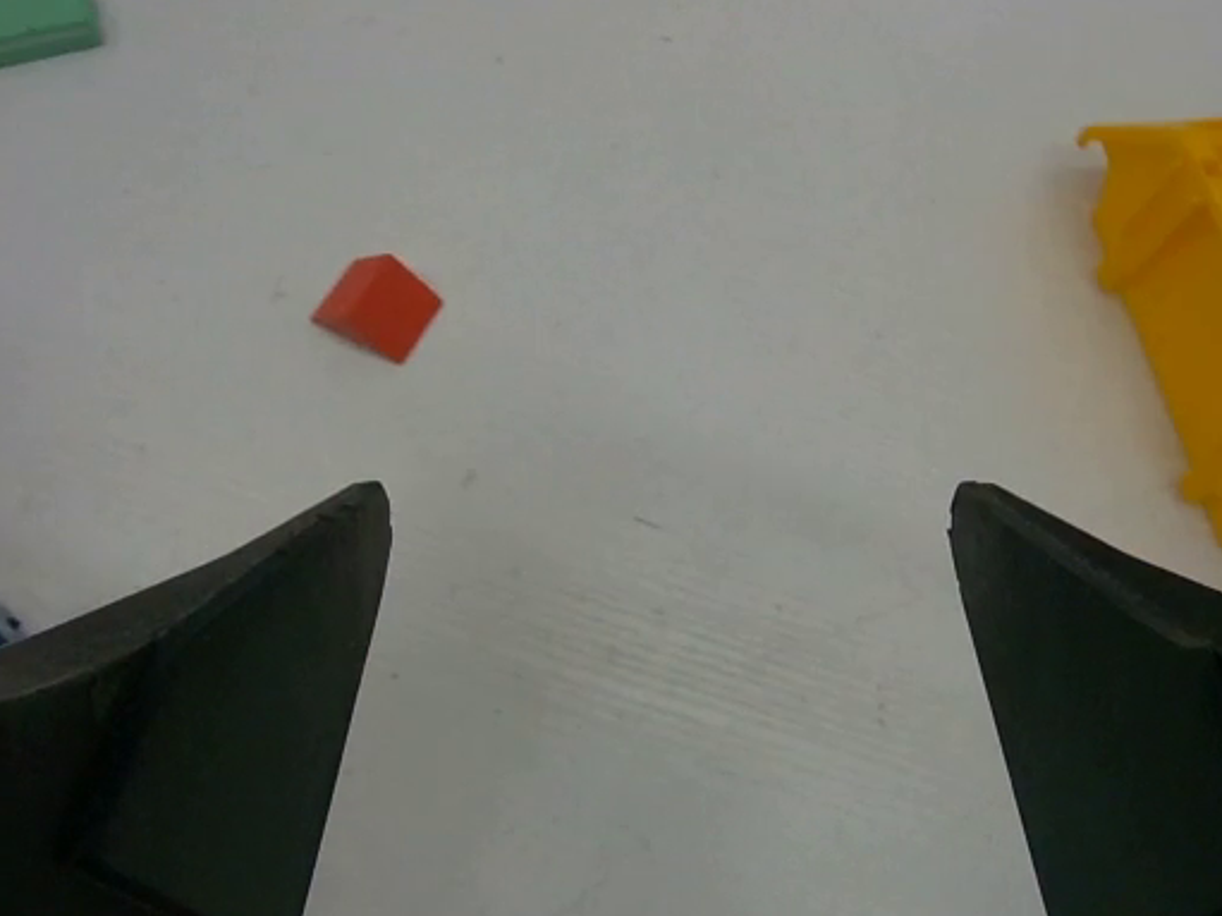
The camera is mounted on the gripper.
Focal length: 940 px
Which vertical rule-of-thirds line is the red wedge nearer to: left or right?
A) right B) left
B
If a hook dragged the red wedge horizontally until it lined up with the picture's centre, would it move right or left?
A) left B) right
B
